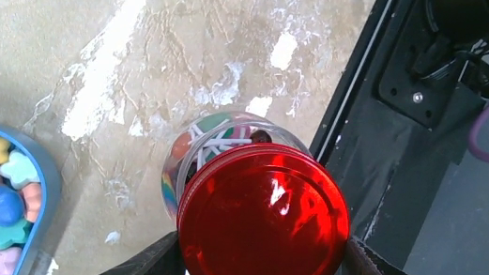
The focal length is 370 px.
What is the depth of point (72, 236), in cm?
24.7
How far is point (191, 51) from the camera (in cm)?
25.9
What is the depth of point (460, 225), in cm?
35.0
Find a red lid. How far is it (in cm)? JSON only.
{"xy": [260, 226], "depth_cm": 12.8}
